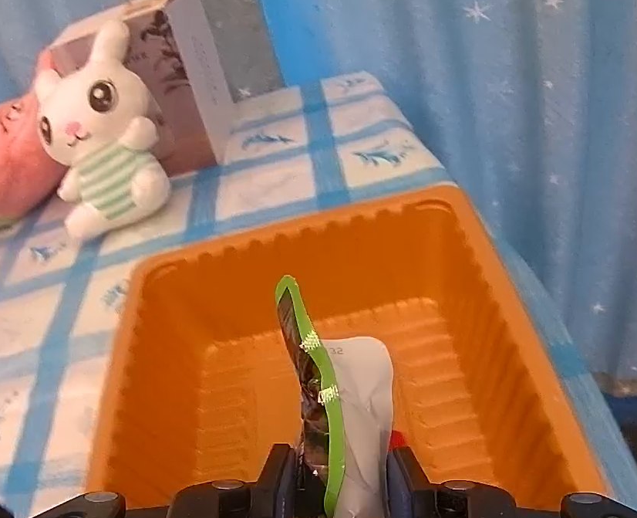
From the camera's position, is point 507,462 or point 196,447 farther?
point 196,447

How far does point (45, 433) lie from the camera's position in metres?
0.359

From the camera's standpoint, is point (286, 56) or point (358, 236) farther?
point (286, 56)

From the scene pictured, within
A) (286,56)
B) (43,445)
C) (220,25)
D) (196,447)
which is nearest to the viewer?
(196,447)

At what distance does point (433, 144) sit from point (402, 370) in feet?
1.709

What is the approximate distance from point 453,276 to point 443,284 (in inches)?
0.78

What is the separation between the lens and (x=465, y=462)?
0.901 feet

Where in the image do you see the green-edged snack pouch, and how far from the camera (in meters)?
[335, 429], 0.130 meters

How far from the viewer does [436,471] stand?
0.275 metres

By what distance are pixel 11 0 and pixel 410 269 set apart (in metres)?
0.766

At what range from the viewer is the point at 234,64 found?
75.0cm

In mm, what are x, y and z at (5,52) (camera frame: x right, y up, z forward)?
(-498, 341, 788)

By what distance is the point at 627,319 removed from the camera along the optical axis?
37.95 inches

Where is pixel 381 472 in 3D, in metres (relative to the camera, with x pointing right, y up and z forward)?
(0.015, -0.050, 0.130)

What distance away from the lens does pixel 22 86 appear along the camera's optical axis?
828mm

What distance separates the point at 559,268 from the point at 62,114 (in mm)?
737

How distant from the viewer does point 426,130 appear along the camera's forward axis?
0.783 m

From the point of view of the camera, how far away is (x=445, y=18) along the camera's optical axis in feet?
2.243
